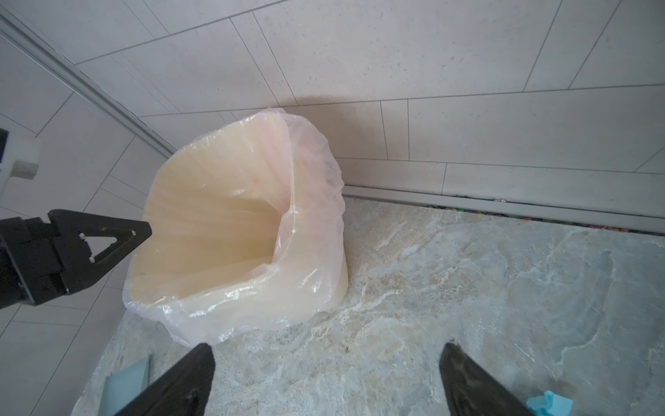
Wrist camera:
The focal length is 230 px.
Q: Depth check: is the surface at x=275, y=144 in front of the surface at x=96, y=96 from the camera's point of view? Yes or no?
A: yes
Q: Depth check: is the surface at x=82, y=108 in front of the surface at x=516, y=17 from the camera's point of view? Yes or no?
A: no
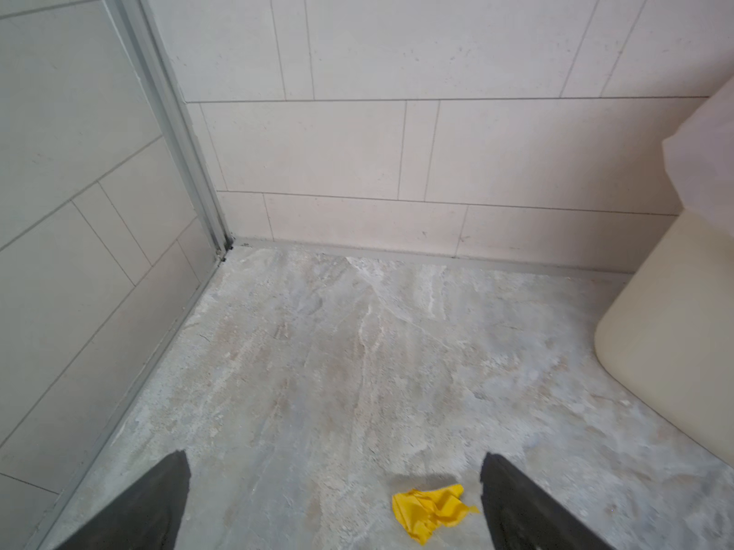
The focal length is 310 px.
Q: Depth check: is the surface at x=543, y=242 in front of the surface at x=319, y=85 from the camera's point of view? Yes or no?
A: no
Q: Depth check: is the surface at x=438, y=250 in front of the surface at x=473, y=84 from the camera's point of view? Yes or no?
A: no
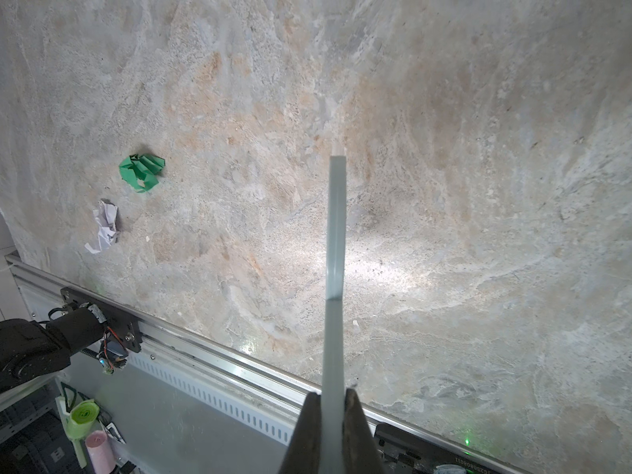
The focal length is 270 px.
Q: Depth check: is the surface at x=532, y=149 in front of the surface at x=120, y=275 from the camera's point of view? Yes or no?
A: yes
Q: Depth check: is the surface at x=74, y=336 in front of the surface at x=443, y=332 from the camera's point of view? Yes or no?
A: no
